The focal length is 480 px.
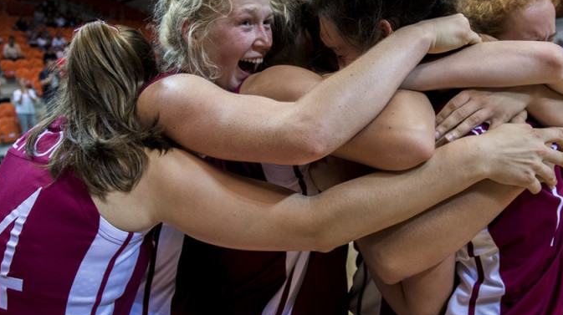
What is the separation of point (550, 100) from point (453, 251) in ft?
1.52

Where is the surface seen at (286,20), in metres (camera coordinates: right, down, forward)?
(0.02, -0.42, 1.49)

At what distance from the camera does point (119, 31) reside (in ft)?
4.45

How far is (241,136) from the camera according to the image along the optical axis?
1083mm

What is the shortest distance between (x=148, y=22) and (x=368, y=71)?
3.30 ft

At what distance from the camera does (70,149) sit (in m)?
1.21

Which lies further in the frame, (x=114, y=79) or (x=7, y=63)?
(x=7, y=63)

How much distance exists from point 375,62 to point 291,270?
0.70 metres

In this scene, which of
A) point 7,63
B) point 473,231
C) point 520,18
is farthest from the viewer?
point 7,63

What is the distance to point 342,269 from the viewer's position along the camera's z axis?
1.58m

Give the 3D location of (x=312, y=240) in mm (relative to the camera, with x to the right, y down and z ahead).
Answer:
(72, 192, 1121)

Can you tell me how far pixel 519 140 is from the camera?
108cm

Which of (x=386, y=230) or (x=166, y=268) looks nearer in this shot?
(x=386, y=230)

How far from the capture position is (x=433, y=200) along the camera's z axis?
3.51 feet

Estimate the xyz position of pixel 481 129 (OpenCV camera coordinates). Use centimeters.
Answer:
(49, -7, 115)

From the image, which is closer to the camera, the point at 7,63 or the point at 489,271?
the point at 489,271

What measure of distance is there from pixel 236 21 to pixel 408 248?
0.79 meters

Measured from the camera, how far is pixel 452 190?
106 cm

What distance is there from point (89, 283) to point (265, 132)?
0.59 m

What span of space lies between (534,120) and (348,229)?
1.90 feet

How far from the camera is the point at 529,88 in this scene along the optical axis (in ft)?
3.84

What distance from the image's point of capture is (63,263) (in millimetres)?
1183

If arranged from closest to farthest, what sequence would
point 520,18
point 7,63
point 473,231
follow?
point 473,231, point 520,18, point 7,63
